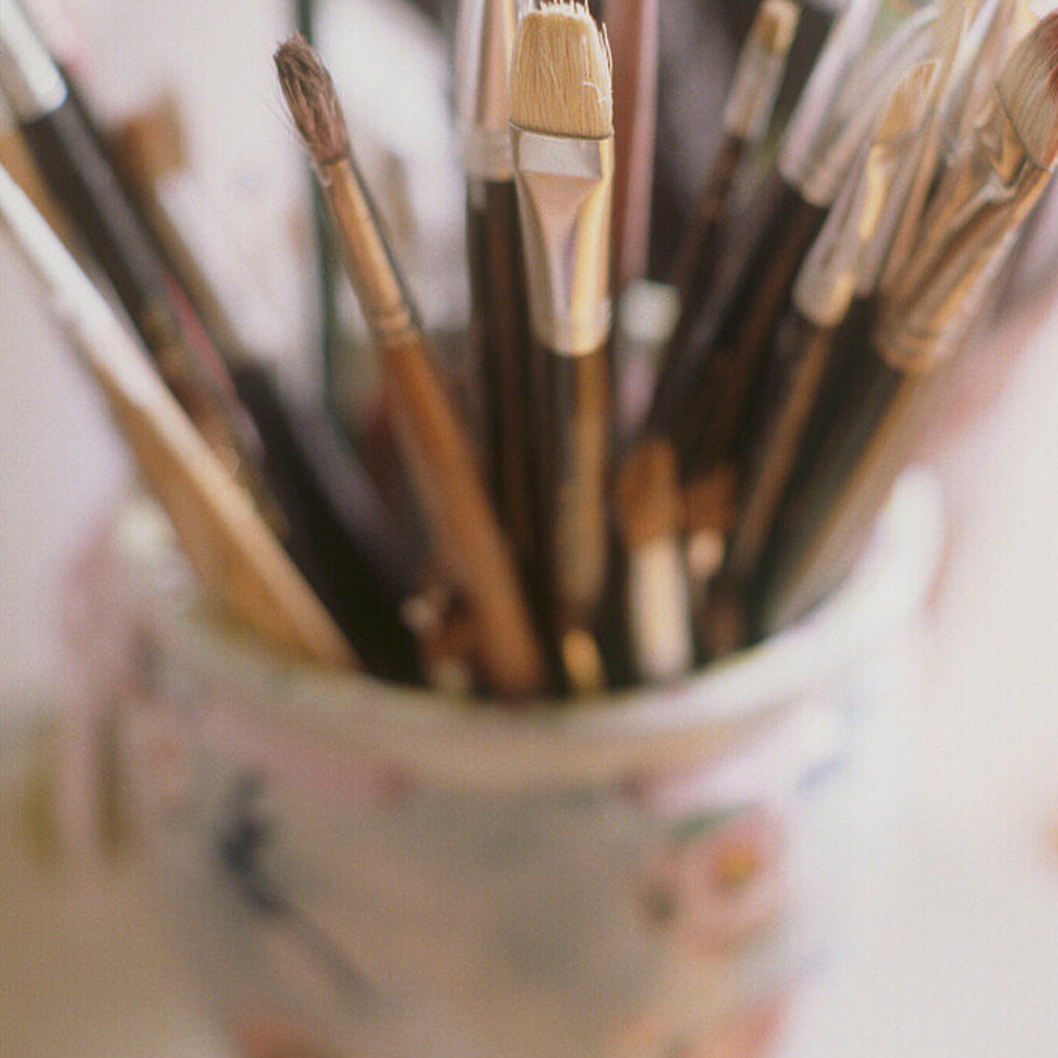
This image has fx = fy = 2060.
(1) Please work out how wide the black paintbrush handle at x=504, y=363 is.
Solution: 0.8 centimeters
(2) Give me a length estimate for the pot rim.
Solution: 11.9 centimeters
